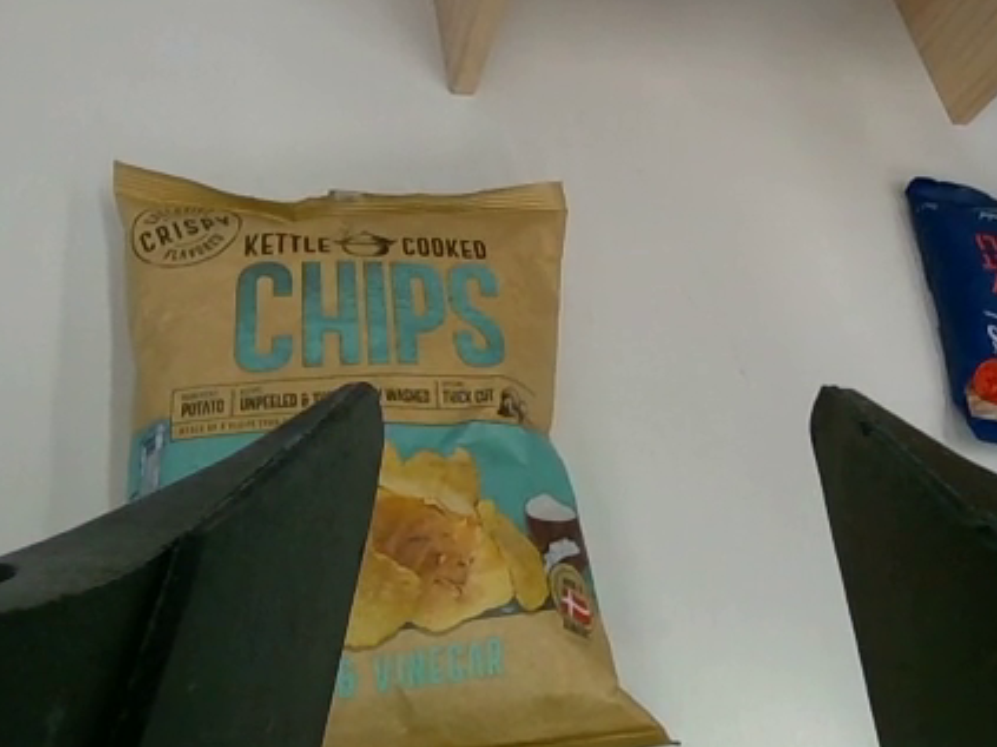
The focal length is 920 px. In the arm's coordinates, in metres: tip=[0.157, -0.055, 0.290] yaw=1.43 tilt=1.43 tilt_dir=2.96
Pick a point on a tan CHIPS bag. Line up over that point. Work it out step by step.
Tan CHIPS bag: at (265, 305)
Going straight down, the gripper lands at: (409, 653)
Offset right in the image ≈ -0.075 m
Offset up in the image ≈ 0.131 m
Image right, in the arm's axes = (cos(yaw), sin(yaw)) = (cos(1.43), sin(1.43)) = (0.140, 0.990)
Image up, in the arm's axes = (-sin(yaw), cos(yaw)) = (-0.990, 0.140)
Move = offset right * image right + offset up * image up = -0.075 * (0.140, 0.990) + 0.131 * (-0.990, 0.140) = (-0.140, -0.056) m
Goal = tip + move = (0.157, -0.055) + (-0.140, -0.056) = (0.017, -0.111) m
Distance to move = sqrt((-0.140)^2 + (-0.056)^2) = 0.151 m
Already lined up (within 0.02 m)? 0.151 >= 0.02, so no
